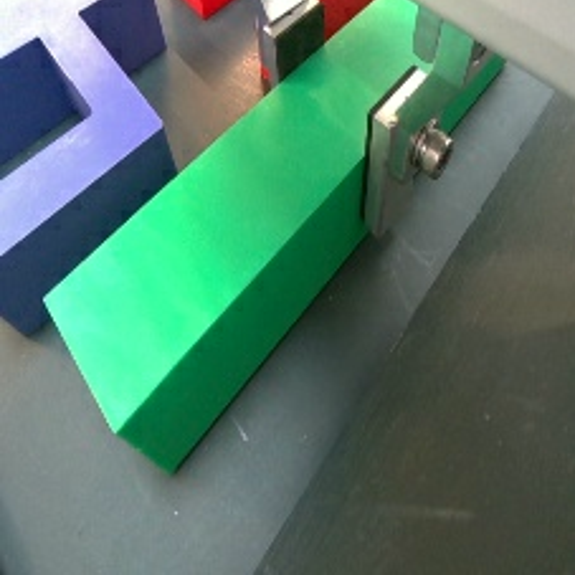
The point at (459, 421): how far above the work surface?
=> 0.03 metres
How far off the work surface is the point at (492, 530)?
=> 0.05 metres
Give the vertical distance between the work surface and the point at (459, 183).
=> 0.00 metres
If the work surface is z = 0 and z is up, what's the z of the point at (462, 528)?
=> 0.04 metres
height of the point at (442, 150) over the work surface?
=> 0.04 metres
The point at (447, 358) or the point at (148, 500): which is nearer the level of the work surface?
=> The point at (148, 500)
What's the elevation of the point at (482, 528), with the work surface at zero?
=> 0.05 metres
